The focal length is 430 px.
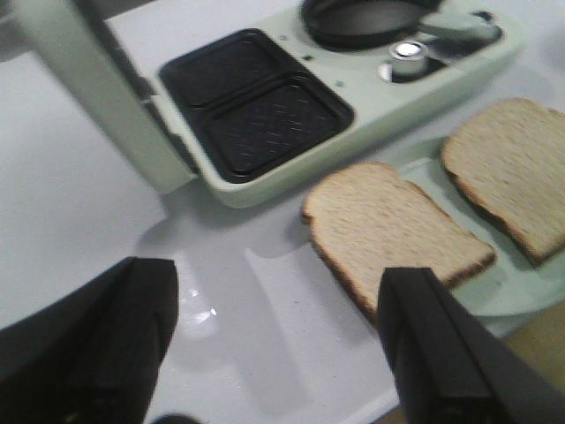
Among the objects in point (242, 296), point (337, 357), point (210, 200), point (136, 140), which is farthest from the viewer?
point (210, 200)

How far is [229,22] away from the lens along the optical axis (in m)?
0.694

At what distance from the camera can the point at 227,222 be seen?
16.59 inches

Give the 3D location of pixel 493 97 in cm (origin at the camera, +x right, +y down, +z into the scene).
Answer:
(22.6, -10.2, 46.8)

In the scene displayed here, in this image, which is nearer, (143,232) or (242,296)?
(242,296)

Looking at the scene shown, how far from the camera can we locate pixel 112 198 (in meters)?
0.477

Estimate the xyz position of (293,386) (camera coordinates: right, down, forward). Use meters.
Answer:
(0.007, 0.138, 0.310)

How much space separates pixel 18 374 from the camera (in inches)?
2.50

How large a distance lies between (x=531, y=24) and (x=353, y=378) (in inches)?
19.26

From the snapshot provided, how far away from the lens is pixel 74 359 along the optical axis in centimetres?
7.6

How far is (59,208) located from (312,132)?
295 mm

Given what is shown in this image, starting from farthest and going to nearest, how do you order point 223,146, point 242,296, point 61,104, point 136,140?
point 61,104 → point 223,146 → point 242,296 → point 136,140

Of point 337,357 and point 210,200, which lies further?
point 210,200

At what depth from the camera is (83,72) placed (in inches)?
9.75

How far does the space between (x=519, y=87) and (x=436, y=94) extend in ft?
0.410

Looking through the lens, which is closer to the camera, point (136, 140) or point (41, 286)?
point (136, 140)

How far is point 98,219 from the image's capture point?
0.460m

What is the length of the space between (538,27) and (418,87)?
0.249 m

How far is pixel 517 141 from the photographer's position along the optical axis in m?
0.372

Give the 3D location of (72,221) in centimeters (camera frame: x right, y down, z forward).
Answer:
(-22.4, 3.1, 46.5)

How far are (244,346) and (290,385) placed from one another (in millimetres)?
47

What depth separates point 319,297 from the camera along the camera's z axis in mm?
354

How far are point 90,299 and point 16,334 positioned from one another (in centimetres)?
1.5
